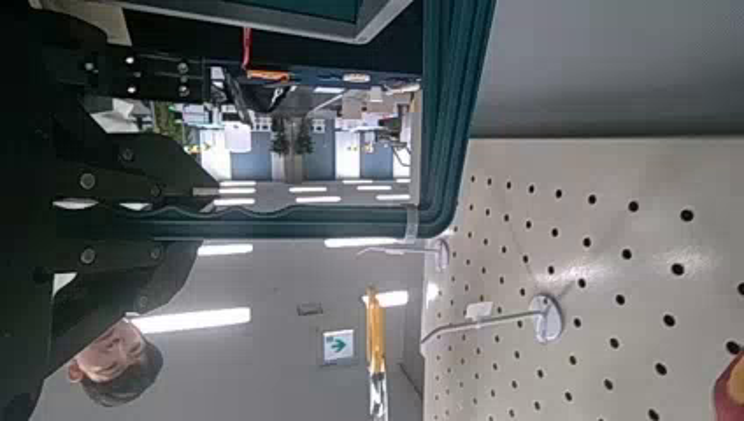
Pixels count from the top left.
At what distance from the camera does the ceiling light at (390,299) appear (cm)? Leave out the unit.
400.8

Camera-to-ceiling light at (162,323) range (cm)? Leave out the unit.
336.6

